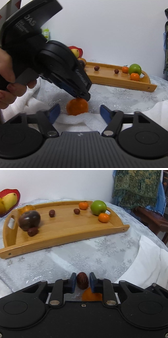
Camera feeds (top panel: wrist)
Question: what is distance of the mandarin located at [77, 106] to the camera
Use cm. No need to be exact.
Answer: That's 16 centimetres.

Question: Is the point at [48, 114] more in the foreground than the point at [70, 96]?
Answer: yes

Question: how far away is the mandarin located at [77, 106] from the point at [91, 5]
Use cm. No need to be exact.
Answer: Roughly 88 centimetres.

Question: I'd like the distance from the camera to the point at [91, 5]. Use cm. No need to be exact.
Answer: Around 64 centimetres.

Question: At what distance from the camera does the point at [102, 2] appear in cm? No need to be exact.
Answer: Looks like 60 centimetres.

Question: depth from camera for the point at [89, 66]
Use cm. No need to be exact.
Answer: About 50 centimetres.

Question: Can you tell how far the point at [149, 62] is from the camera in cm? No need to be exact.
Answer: The camera is 65 centimetres from the point at [149, 62].

